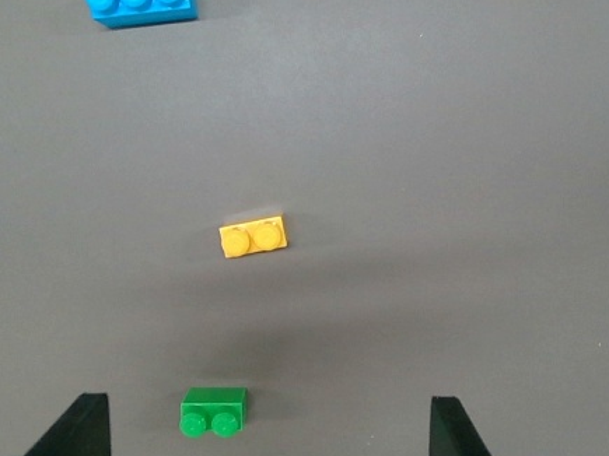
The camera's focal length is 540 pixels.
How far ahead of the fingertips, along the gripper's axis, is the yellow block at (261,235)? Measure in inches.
Still 14.6 inches.

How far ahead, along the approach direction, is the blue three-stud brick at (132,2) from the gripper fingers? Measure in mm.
Around 356 millimeters to go.

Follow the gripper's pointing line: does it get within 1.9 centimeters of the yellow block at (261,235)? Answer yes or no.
no

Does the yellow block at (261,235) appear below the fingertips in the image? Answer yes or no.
No.

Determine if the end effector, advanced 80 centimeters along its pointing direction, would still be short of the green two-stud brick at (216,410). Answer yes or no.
no

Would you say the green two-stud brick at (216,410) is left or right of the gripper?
Easy: left.

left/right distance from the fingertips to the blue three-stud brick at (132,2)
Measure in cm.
Close to 15.2 centimeters left.

